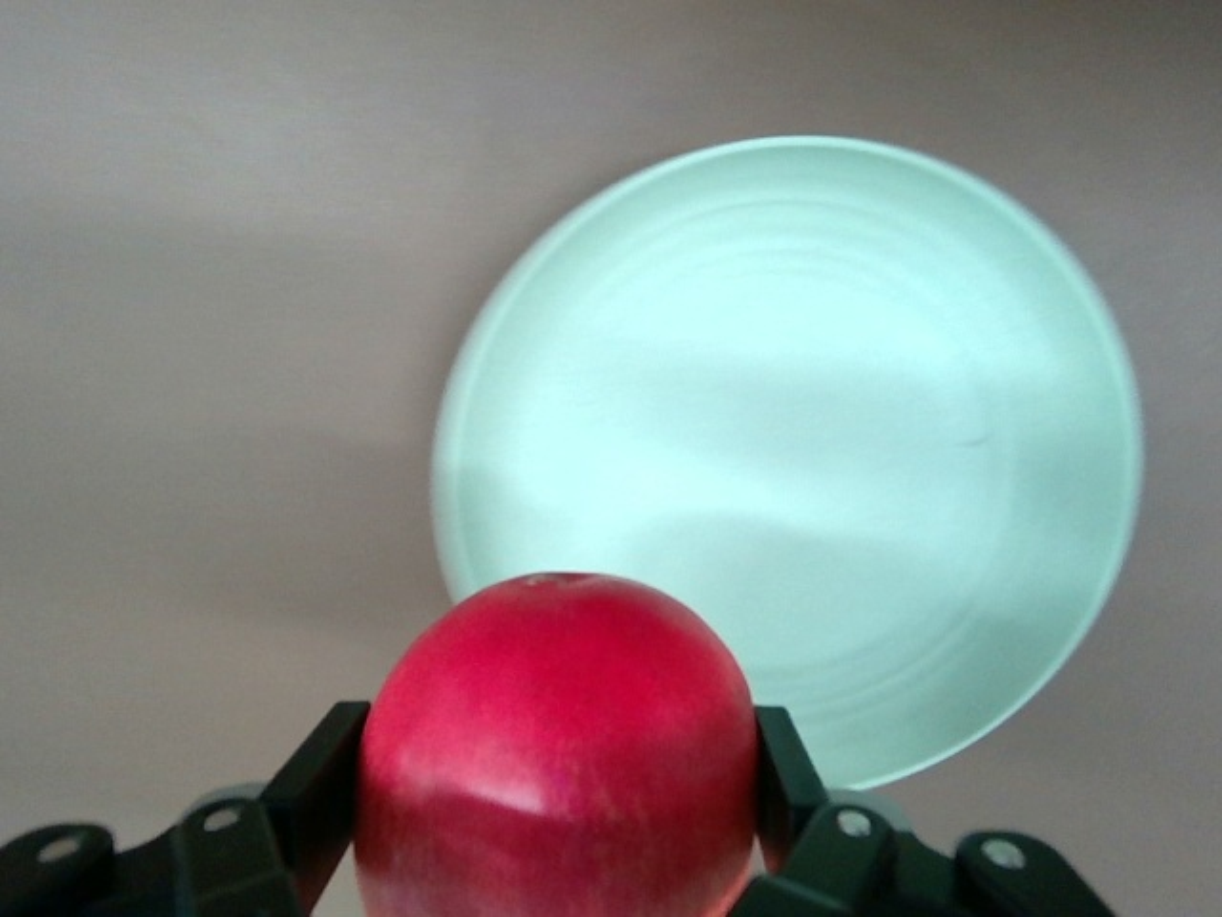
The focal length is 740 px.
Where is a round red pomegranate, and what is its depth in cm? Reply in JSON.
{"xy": [558, 746], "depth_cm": 11.1}
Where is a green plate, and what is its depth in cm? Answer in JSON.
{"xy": [799, 383], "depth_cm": 25.7}
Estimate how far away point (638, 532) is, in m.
0.272
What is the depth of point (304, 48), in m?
0.241
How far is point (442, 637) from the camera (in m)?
0.131
